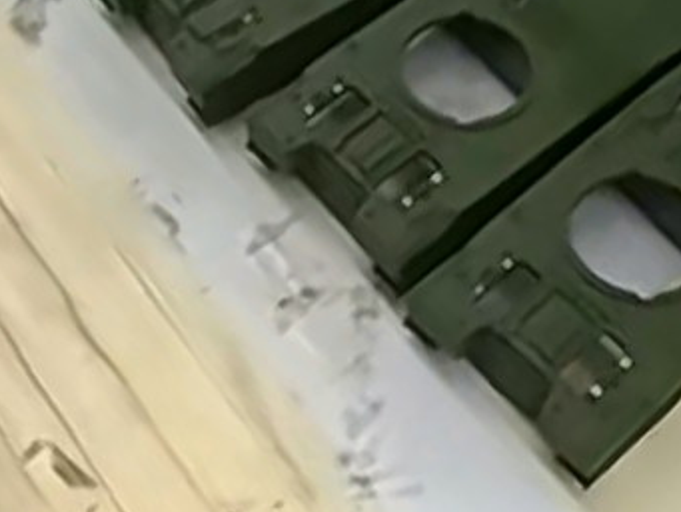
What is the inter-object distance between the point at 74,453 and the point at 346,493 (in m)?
0.052

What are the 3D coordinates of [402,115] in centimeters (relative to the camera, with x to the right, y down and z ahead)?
(1.2, -2.8, 28.4)

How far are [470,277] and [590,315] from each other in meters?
0.023

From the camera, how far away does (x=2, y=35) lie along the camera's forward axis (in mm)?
316

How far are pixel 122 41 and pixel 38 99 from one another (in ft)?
0.079

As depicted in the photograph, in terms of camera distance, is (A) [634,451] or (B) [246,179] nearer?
(A) [634,451]

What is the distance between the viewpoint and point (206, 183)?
0.299m

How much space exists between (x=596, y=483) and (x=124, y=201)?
111 mm

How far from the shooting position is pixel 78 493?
26.3cm

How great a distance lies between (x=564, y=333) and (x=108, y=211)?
0.097 metres

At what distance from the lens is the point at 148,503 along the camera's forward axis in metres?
0.264

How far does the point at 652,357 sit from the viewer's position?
25.8 cm

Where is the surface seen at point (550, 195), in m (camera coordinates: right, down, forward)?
(0.040, -0.012, 0.274)

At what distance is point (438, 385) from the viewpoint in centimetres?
27.6

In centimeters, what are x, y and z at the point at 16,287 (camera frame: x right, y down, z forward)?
(-6.4, 0.6, 28.0)

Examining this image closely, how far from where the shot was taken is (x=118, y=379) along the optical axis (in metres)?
0.275

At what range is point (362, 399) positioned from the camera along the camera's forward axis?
10.84 inches

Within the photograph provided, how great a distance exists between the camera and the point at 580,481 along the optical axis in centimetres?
26.1

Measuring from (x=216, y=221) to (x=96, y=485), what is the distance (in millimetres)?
62
